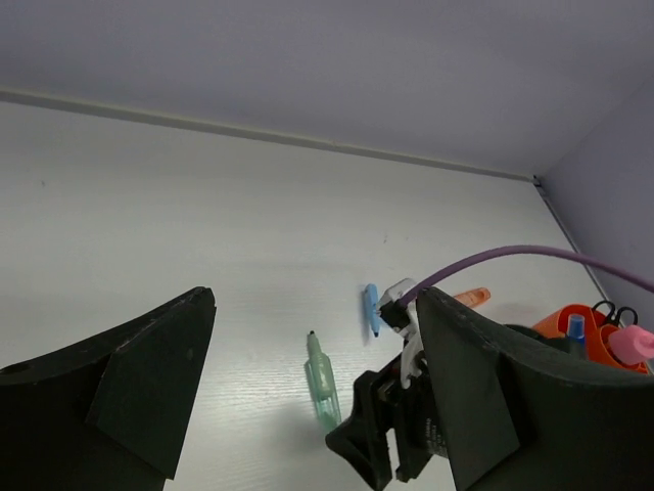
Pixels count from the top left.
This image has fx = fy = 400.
Looking at this photo, what's the depth of the point at x=531, y=89, in inches?
Answer: 28.8in.
Looking at this photo, what's the depth of the point at x=56, y=33, in inches?
Answer: 20.5in.
Looking at this photo, what's the depth of the point at x=333, y=178, in inches?
Answer: 26.1in.
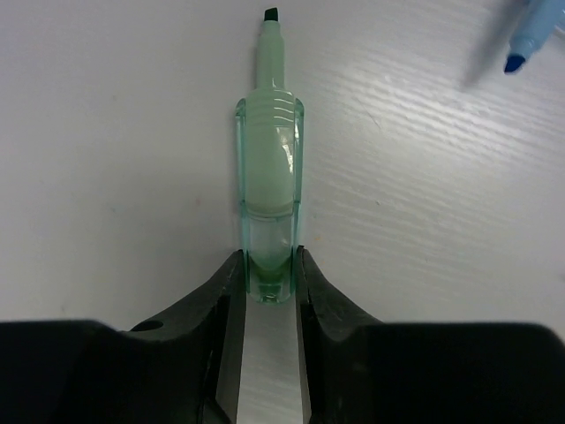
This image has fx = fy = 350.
Looking at this photo, what's the depth of the point at x=404, y=209, in inches?
Answer: 5.7in.
Looking at this photo, what's the depth of the point at x=120, y=301, in inches?
Answer: 6.1in.
Looking at this photo, what's the depth of the point at x=189, y=168, in inches?
Answer: 5.7in.
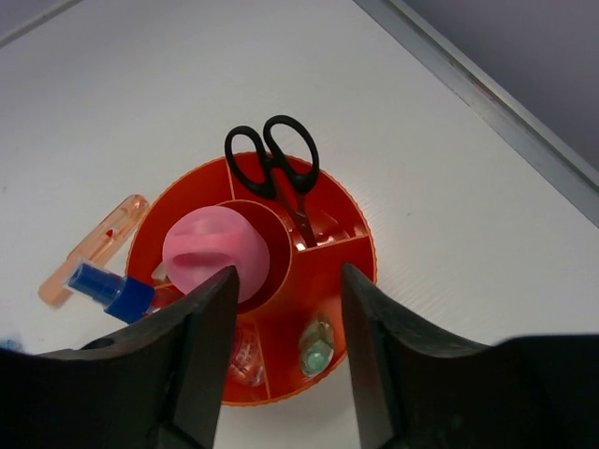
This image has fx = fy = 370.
Looking at this photo, what's the depth of the point at x=270, y=13, in inches?
Answer: 15.8in.
Looking at this photo, what's the depth of the point at x=131, y=109, in inches?
Answer: 14.9in.
Looking at this photo, what's the depth of the point at x=437, y=82, in inches?
Answer: 13.7in.
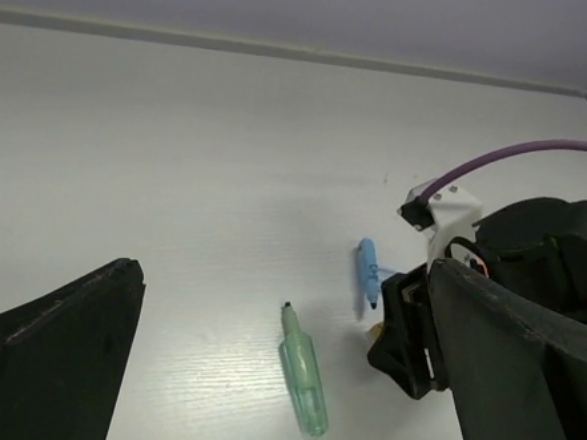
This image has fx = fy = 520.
Looking at this photo, what's the depth of the point at x=222, y=342, in inches?
Answer: 17.4in.
Looking at this photo, what's the depth of the point at x=61, y=347, in inches?
Answer: 4.1in.
Looking at this photo, what's the depth of the point at x=557, y=229, in inches?
Answer: 11.0in.
